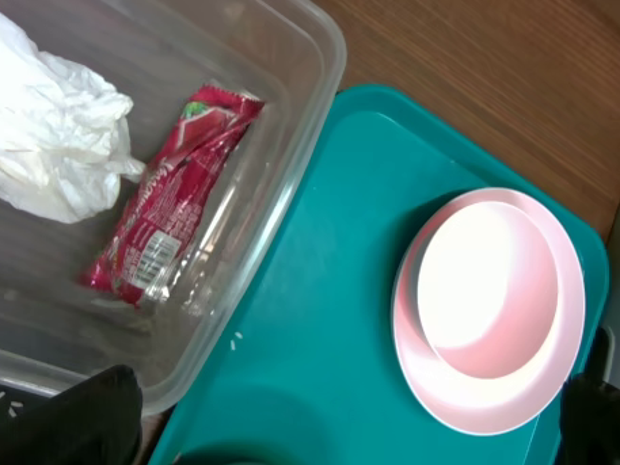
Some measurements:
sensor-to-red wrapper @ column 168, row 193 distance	25.3 cm
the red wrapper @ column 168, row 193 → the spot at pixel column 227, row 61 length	8.8 cm
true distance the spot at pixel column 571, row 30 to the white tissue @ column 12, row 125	44.0 cm
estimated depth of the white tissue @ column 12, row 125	21.8 cm
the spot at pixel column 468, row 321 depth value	33.2 cm
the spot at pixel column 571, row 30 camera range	38.7 cm
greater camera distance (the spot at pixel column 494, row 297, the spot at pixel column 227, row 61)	the spot at pixel column 494, row 297
